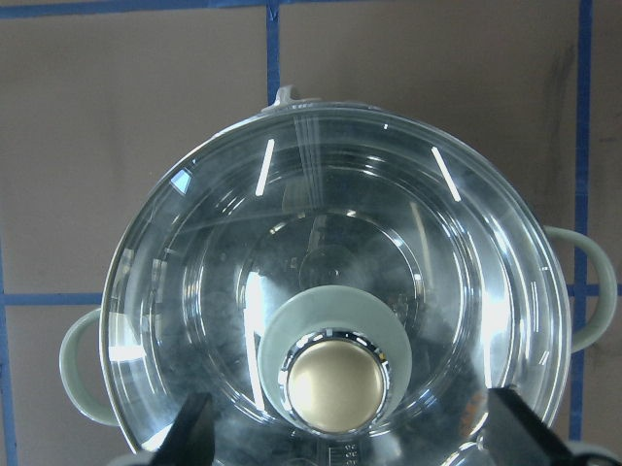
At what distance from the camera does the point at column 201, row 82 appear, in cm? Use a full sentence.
Along the camera's viewing axis, the point at column 201, row 82 is 35.6 cm out.
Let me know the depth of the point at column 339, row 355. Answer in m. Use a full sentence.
From the lens, the point at column 339, row 355 is about 0.170 m away.
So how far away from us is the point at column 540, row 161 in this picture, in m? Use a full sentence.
The point at column 540, row 161 is at a depth of 0.350 m.
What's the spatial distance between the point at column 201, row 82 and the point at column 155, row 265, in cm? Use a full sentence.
The vector from the point at column 201, row 82 to the point at column 155, row 265 has a length of 18.1 cm.
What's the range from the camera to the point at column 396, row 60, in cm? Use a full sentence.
Seen from the camera, the point at column 396, row 60 lies at a depth of 34.9 cm.
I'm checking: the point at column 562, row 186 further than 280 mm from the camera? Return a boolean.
true
